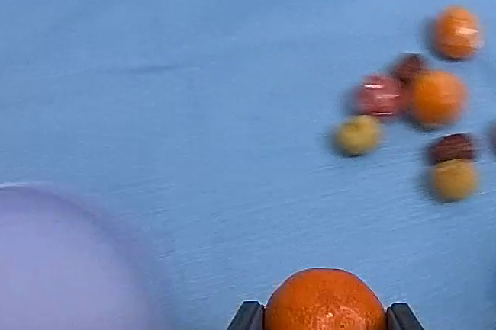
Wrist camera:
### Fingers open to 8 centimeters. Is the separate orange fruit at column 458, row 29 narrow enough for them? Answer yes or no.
Yes

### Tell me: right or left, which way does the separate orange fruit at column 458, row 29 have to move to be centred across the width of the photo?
Left

